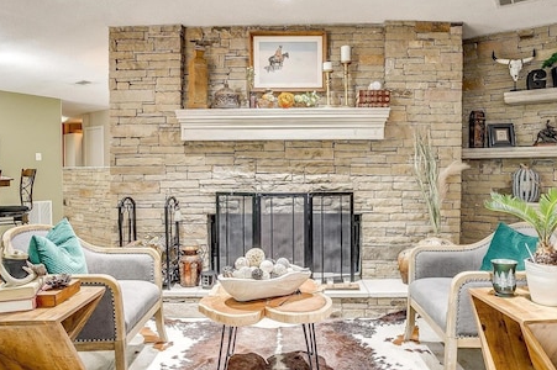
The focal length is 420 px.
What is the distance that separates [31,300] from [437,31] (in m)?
3.44

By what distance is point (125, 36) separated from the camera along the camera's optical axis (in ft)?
12.1

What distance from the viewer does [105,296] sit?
2116 millimetres

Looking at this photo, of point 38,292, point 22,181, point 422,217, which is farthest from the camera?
point 22,181

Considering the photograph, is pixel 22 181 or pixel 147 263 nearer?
pixel 147 263

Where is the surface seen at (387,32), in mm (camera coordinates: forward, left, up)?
(3513, -922, 1291)

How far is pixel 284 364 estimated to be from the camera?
2452mm

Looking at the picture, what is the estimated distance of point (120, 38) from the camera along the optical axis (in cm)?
369

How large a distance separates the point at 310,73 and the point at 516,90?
1871mm

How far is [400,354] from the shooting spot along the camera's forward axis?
257 cm

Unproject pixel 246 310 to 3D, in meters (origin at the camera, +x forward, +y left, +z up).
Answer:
(1.99, 0.15, -0.59)

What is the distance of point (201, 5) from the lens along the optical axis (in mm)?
3229

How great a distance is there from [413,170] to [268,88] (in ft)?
4.74

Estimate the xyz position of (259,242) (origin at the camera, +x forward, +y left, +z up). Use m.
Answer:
(3.60, 0.15, -0.49)

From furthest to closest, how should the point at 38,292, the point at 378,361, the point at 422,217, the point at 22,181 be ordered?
the point at 22,181 > the point at 422,217 > the point at 378,361 > the point at 38,292

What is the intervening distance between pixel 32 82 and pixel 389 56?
5108 millimetres

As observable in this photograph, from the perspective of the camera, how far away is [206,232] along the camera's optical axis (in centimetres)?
372

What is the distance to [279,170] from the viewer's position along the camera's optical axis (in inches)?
145

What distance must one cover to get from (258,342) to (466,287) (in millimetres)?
1363

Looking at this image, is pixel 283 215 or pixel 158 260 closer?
pixel 158 260

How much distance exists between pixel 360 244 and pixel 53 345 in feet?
8.22

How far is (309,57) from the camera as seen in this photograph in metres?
3.63

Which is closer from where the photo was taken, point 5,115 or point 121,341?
point 121,341
